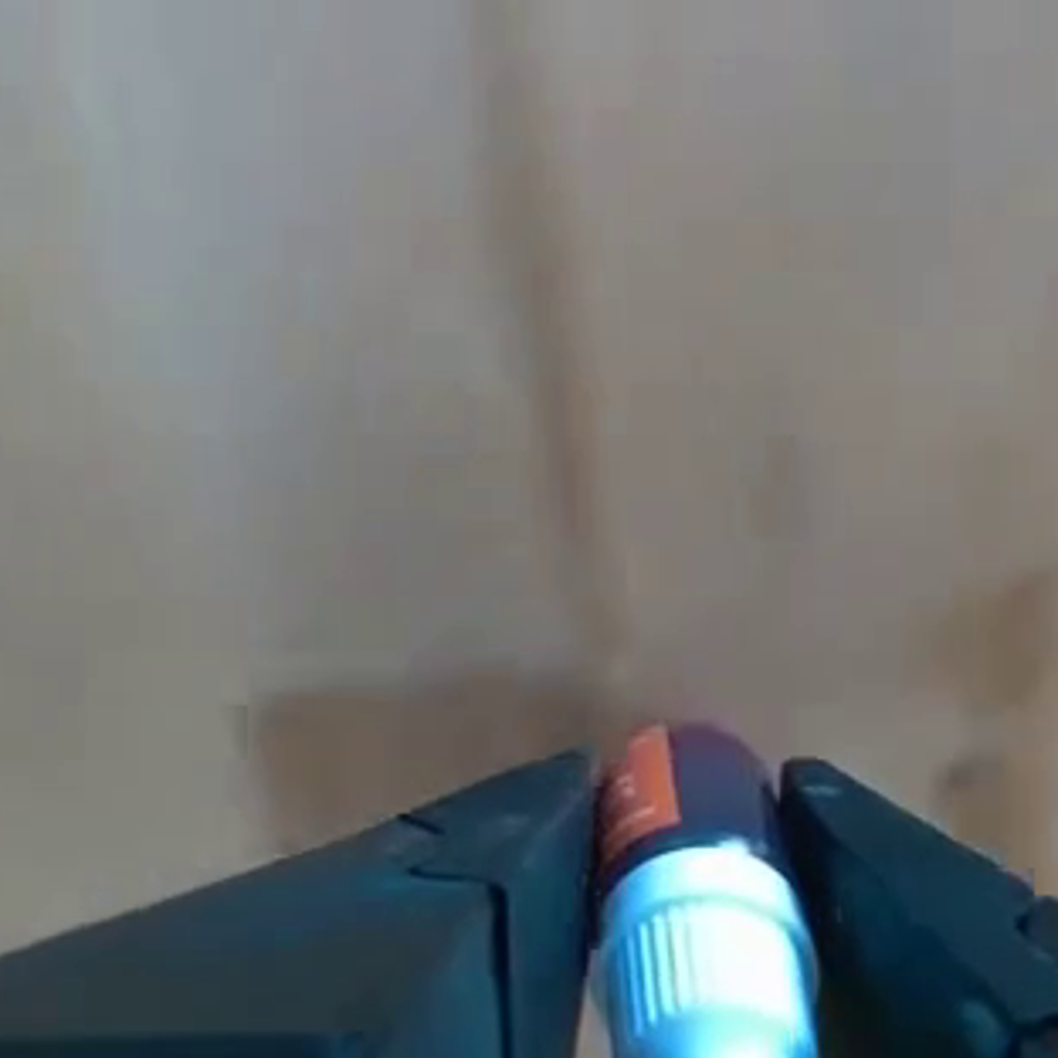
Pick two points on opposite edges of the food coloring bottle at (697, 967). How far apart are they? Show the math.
Real size ≈ 1.6 cm
Edges: (597, 971), (814, 964)
Size in the image = √((814 − 597)² + (971 − 964)²) = 217 px
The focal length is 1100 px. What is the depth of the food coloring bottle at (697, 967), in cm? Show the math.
Distance = focal length × real size ÷ size in the image = 1100 × 1.6 ÷ 217 = 8.1 cm
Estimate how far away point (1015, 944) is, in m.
0.07
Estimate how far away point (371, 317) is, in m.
0.11
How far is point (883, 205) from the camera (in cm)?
10.3
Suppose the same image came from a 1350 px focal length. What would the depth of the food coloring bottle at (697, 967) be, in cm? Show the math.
Distance = focal length × real size ÷ size in the image = 1350 × 1.6 ÷ 217 = 10.0 cm
